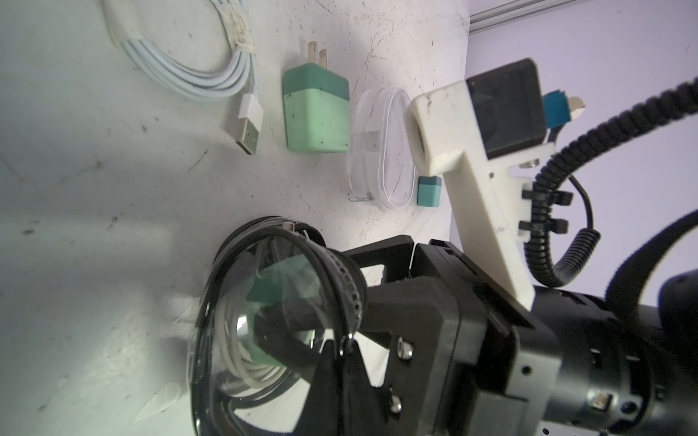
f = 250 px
Query: How wide is the loose mint green adapter, so I know how far to open the claw? Report lengths in centimeters. Leave out the unit.
Result: 4.4
Query: How far off is the loose mint green adapter from whoever took this picture? Report lengths in centimeters. Leave out the unit.
Result: 14.3
